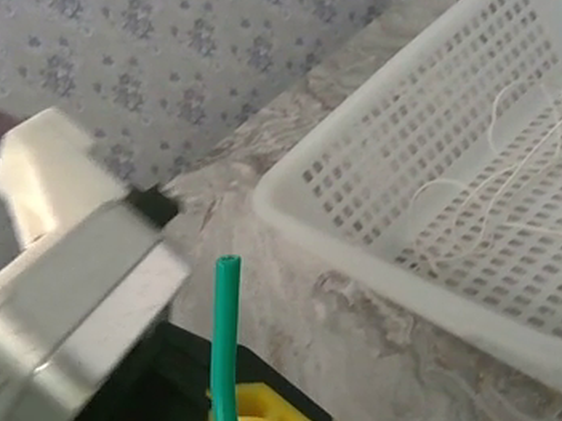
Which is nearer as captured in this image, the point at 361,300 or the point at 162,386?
the point at 162,386

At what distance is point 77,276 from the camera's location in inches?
4.36

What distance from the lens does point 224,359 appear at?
0.085 m

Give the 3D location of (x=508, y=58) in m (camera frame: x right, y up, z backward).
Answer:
(0.179, 0.121, -0.515)

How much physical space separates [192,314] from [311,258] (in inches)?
4.42

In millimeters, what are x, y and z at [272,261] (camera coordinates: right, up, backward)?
(-8, -44, -538)

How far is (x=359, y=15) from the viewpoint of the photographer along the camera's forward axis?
2.898 feet

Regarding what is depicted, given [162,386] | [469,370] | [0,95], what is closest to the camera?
[162,386]

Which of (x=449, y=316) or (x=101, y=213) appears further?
(x=449, y=316)

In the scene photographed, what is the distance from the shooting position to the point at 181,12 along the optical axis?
74.4 cm

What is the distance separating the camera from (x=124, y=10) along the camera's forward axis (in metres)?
0.707

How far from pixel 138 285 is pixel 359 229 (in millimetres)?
362

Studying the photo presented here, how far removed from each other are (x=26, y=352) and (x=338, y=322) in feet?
1.197

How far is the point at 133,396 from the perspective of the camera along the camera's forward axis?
166 millimetres

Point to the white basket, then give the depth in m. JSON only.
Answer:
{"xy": [476, 312], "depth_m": 0.280}

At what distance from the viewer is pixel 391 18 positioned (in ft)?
2.614

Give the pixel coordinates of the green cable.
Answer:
[223, 312]

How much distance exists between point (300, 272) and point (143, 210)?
39.2 cm

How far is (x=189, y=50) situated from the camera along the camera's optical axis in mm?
765
